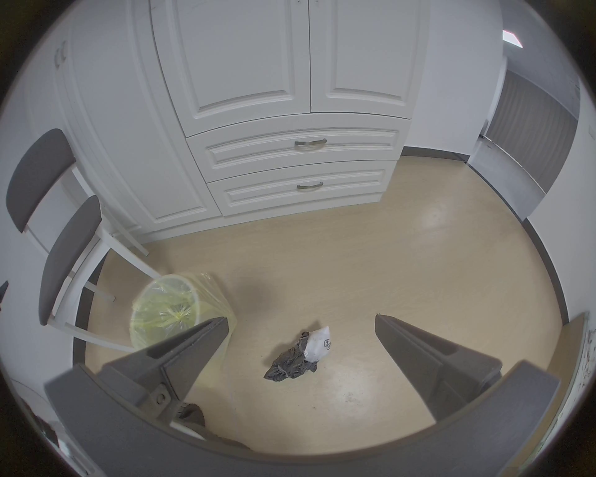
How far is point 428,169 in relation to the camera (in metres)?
1.064

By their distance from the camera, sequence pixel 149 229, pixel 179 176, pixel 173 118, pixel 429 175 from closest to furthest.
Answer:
pixel 173 118
pixel 179 176
pixel 149 229
pixel 429 175

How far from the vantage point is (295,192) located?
66.4 cm

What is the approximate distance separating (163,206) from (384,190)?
1.047 meters

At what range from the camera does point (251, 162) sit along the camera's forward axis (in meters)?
0.520

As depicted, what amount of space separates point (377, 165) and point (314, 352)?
72.5 centimetres

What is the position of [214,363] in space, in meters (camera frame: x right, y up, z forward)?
(-0.214, -0.320, 0.320)

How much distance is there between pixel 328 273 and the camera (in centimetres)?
59.7

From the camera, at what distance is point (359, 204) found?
2.660ft

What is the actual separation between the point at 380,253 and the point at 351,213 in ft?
0.813

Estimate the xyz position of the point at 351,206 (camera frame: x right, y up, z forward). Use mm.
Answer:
(277, 167, 803)

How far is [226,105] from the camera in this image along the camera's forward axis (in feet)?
1.157

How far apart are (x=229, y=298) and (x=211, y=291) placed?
0.176 m

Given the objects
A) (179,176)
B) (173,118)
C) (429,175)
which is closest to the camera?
(173,118)

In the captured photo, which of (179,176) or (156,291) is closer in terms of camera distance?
(156,291)

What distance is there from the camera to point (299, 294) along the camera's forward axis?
555 mm

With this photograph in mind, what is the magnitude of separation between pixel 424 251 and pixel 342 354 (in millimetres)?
578

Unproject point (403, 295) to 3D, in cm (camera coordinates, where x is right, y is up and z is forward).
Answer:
(39.8, -21.3, 52.3)

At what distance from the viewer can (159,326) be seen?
33.1cm

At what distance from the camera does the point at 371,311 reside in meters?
0.502

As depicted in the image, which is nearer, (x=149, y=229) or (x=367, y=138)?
(x=367, y=138)

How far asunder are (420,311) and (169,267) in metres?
1.087

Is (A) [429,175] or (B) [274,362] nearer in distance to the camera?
(B) [274,362]
